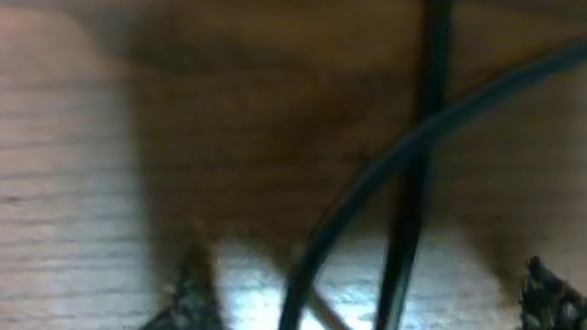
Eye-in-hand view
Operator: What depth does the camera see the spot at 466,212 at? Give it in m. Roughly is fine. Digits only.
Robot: 0.10
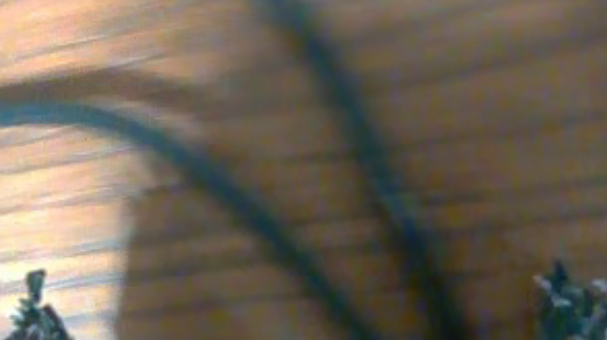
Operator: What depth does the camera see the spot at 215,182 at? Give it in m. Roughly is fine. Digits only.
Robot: 0.11
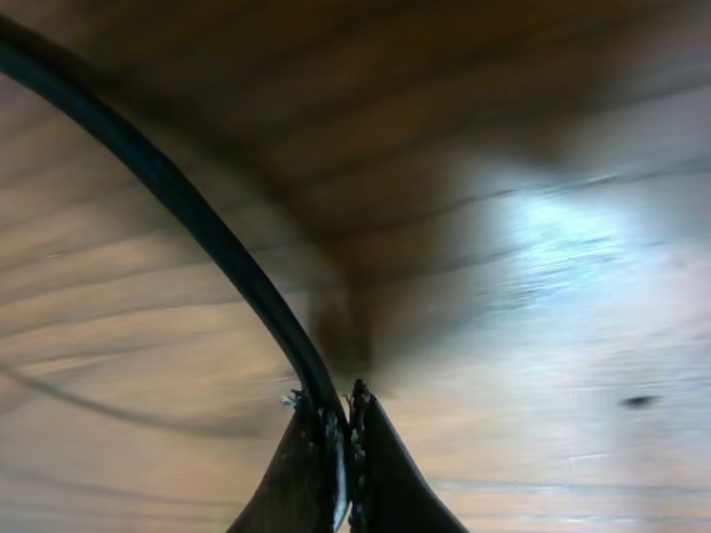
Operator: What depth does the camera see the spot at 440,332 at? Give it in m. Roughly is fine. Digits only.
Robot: 0.09
